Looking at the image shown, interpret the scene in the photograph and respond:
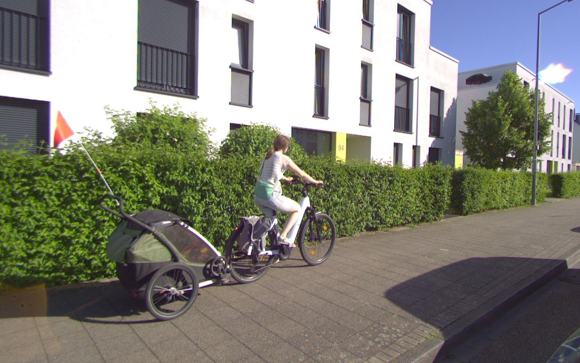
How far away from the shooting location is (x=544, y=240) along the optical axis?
711cm

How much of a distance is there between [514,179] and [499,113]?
413 centimetres

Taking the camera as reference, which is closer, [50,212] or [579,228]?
[50,212]

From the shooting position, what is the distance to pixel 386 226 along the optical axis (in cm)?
818

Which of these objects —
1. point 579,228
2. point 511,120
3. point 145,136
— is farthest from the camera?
point 511,120

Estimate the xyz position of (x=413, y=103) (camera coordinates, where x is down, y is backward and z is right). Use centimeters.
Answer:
(-336, -1515, 555)

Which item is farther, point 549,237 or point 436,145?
point 436,145

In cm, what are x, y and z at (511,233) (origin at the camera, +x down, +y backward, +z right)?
(113, -758, 499)

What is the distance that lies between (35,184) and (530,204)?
16473mm

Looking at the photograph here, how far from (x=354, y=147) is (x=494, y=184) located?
5237 millimetres

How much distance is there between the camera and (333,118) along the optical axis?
11.8m

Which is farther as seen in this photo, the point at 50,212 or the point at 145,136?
the point at 145,136

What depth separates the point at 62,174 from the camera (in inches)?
152

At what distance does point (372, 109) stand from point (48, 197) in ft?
37.7

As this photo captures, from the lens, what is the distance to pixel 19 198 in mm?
3697

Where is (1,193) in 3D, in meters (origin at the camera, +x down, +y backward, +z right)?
(0.12, -3.54, -2.92)

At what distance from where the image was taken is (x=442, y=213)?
9.65 metres

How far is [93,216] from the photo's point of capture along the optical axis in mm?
4136

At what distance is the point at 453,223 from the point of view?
29.0 ft

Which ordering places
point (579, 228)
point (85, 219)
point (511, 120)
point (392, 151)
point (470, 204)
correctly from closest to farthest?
point (85, 219), point (579, 228), point (470, 204), point (392, 151), point (511, 120)

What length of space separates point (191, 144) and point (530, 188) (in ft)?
49.8

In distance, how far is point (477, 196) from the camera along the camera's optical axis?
11.2 m

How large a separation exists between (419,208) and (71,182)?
7.88 meters
